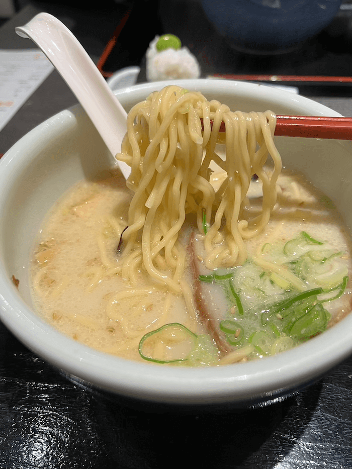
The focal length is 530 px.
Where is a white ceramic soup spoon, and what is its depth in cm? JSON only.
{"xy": [80, 79], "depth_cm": 29.3}
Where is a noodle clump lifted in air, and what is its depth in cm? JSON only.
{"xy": [187, 181], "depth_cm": 26.9}
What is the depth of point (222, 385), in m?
0.183
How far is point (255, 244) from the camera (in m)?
0.275
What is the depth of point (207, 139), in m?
0.261
